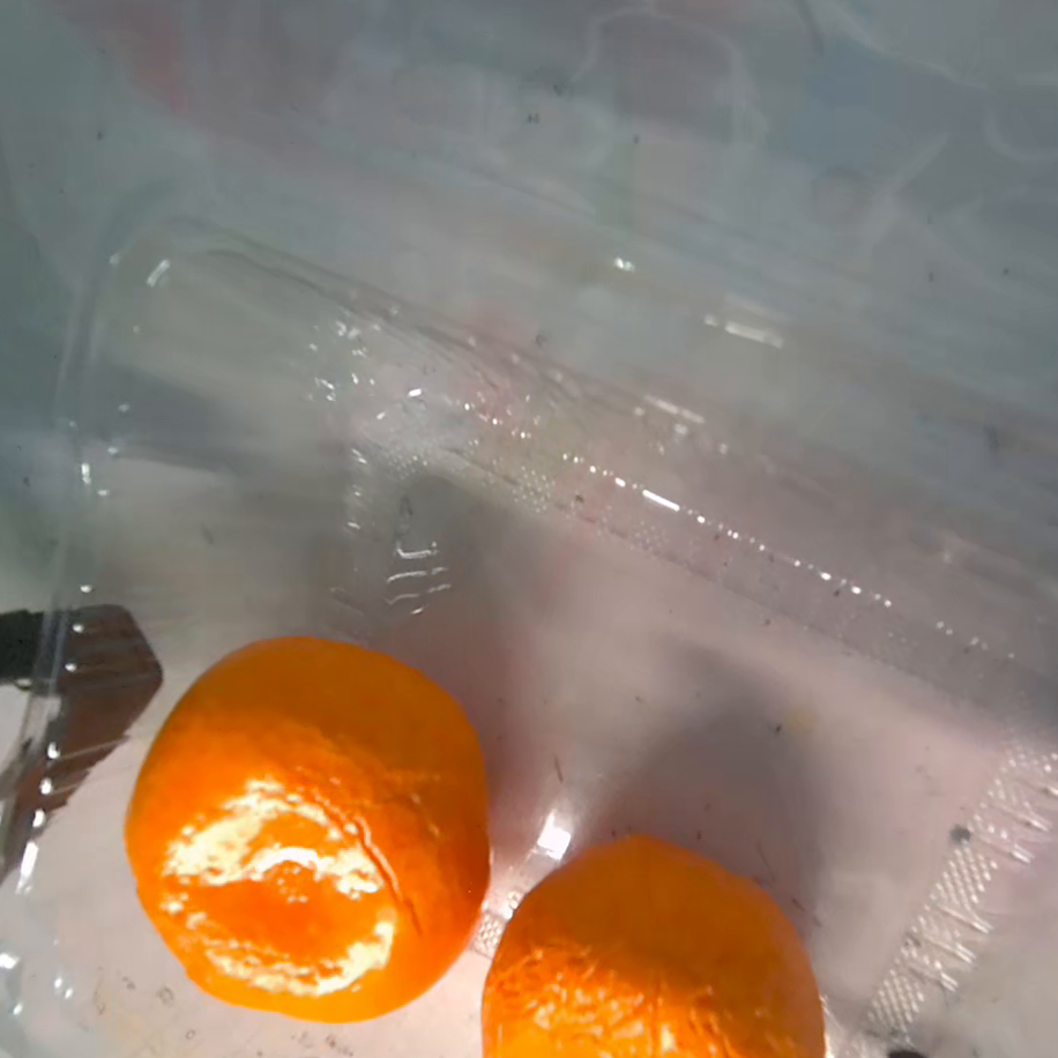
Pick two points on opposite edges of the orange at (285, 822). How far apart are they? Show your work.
Physical size ≈ 6.0 cm
Opposite edges: (134, 791), (488, 865)
Size in pixels = √((488 - 134)² + (865 - 791)²) = 362 px
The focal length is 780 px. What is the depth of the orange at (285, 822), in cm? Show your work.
Depth = focal length × physical size / size in pixels = 780 × 6.0 / 362 = 12.9 cm
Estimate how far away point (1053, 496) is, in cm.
12.6
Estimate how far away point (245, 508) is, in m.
0.17
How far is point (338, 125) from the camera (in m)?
0.15
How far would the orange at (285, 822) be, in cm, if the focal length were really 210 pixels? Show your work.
Depth = focal length × physical size / size in pixels = 210 × 6.0 / 362 = 3.5 cm
